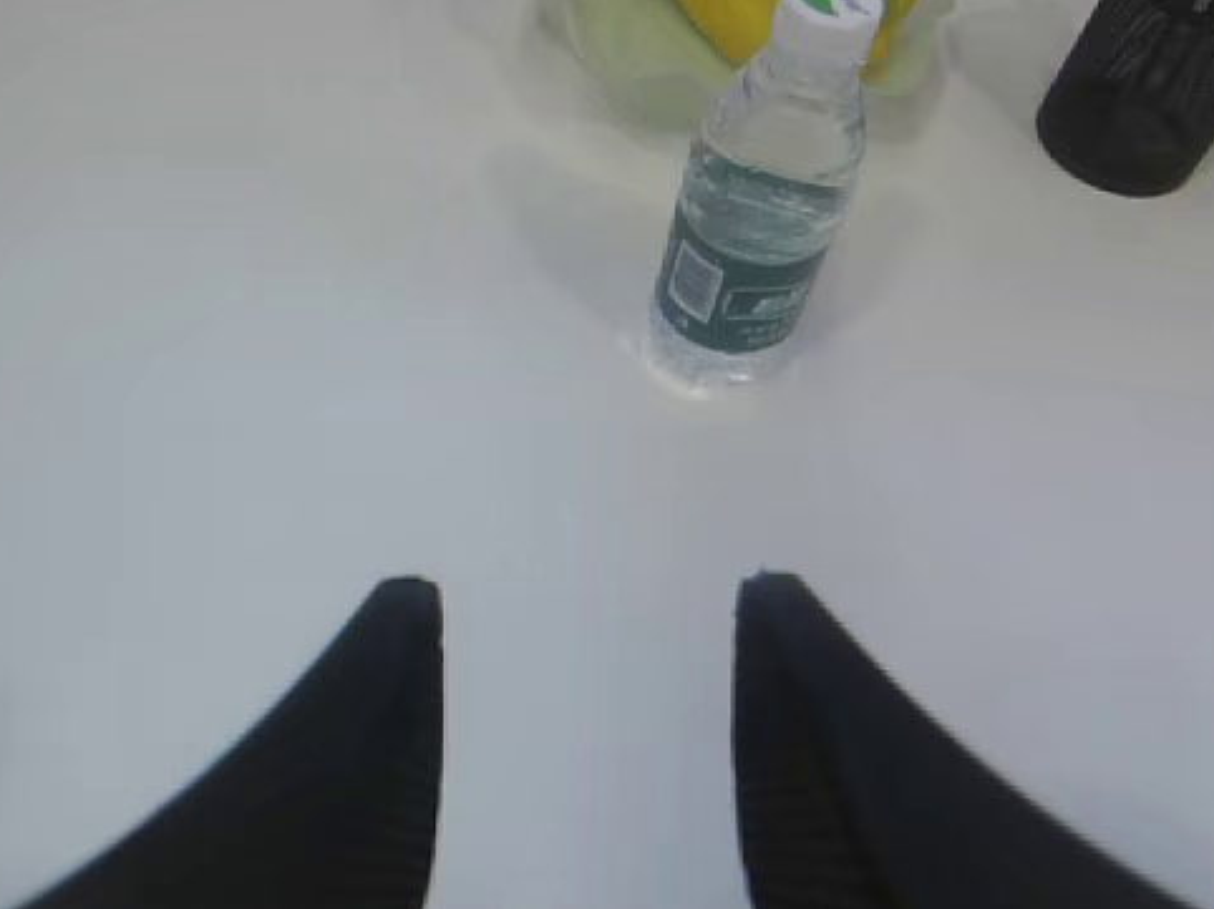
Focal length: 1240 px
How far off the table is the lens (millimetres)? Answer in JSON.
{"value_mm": 405}
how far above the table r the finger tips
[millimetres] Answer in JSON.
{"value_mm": 291}
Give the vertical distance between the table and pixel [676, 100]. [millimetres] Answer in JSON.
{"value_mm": 32}
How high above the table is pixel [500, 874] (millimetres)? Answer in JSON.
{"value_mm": 0}
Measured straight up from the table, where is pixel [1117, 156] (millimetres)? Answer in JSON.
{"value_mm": 17}
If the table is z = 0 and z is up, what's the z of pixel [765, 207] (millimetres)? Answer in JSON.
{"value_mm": 106}
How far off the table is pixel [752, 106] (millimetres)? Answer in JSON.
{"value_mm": 136}
